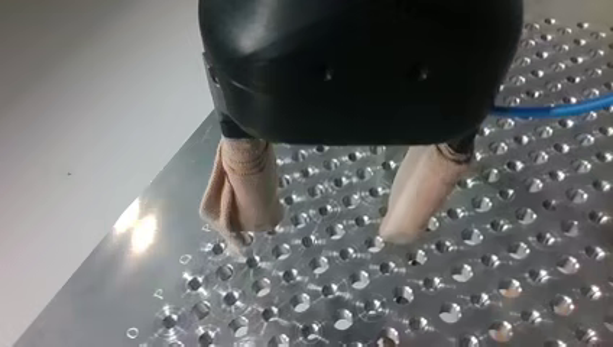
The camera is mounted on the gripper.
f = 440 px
### So how far is point (42, 122) from point (184, 315)?
(A) 461 mm (B) 299 mm (C) 194 mm
(C)

### Depth check: which is nearer the camera, point (42, 122) or point (136, 272)?
(A) point (42, 122) (B) point (136, 272)
(B)

### What's the range from the camera to point (560, 198)?
(A) 99 mm (B) 213 mm
(B)

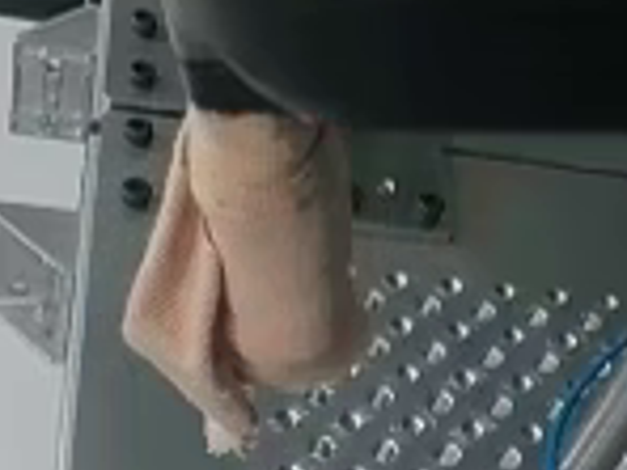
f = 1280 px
### So how far is point (48, 44) from the post at (578, 467)?
(A) 305 mm (B) 217 mm (C) 154 mm (D) 110 mm
(A)

### Depth check: which is nearer the camera, the post at (578, 467) or point (52, 235)?
(A) point (52, 235) (B) the post at (578, 467)
(B)

### What's the range from the camera to point (459, 260)?
(A) 457 mm (B) 172 mm (C) 280 mm
(A)

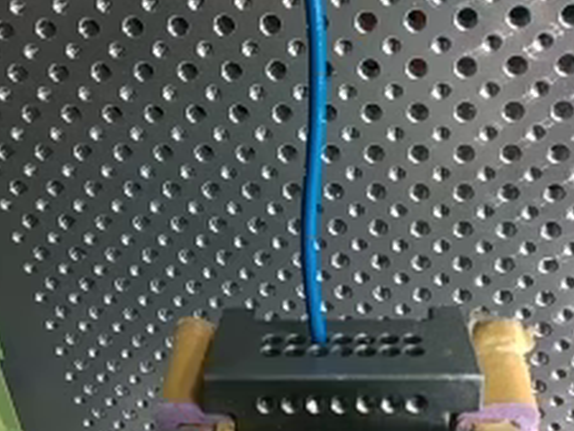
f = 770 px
### So how far is point (394, 133) from point (521, 189)?
(A) 13 mm (B) 22 mm (C) 37 mm (D) 63 mm
(D)

### What's the range from the camera to point (82, 36)?
(A) 1325 mm (B) 343 mm (C) 175 mm (D) 674 mm
(B)

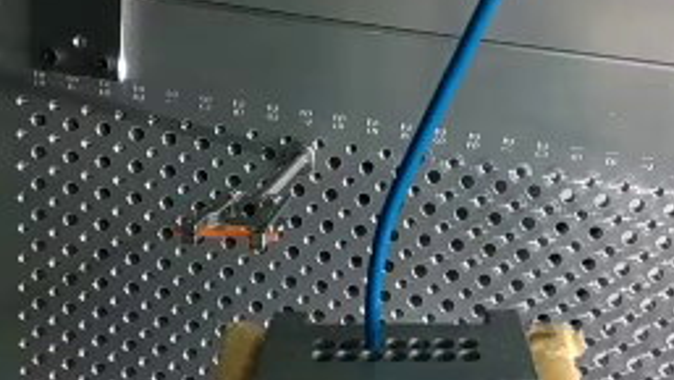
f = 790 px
### So how far is point (260, 161) from point (140, 328)?
(A) 294 mm (B) 140 mm (C) 615 mm (D) 1288 mm
(B)

### What's the range from the camera to point (232, 252)?
(A) 730 mm (B) 495 mm (C) 1078 mm (D) 1592 mm
(B)

